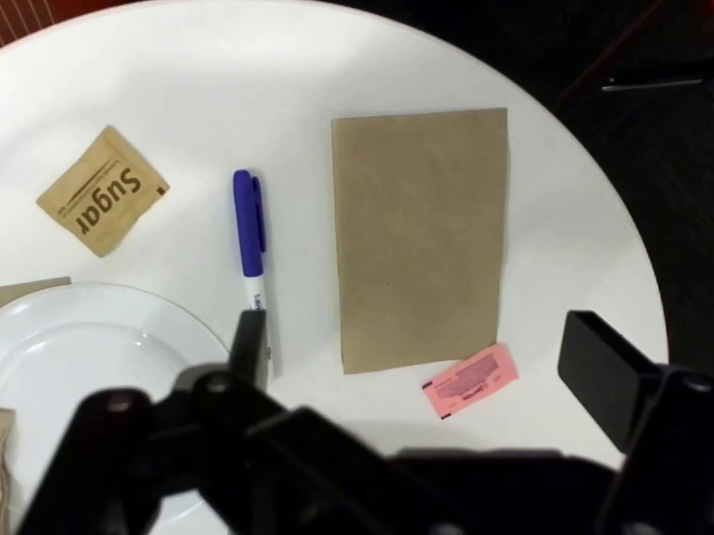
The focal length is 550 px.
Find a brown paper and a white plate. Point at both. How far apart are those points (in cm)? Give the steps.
Brown paper: pixel (419, 166), depth: about 32.9 cm
White plate: pixel (88, 336), depth: about 34.2 cm
Offset in the image plane: about 23.0 cm
Depth offset = 34.2 - 32.9 = 1.3 cm
Total distance = sqrt(offset in the image plane^2 + depth offset^2) = sqrt(23.0^2 + 1.3^2) = 23.0 cm
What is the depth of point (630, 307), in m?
0.374
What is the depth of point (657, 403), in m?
0.102
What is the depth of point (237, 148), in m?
0.318
